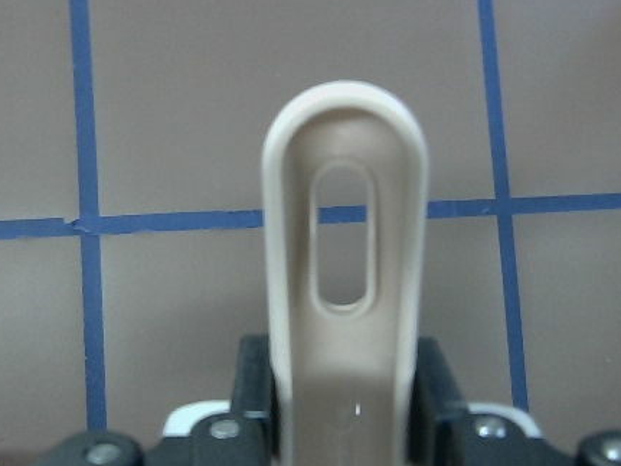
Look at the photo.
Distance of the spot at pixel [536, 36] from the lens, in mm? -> 391
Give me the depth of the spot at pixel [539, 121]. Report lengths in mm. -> 390
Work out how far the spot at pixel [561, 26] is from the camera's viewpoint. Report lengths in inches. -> 15.5
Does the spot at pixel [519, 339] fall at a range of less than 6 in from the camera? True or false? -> False.
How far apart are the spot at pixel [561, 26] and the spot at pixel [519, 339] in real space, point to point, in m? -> 0.183
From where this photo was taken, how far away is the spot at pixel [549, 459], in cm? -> 11.1
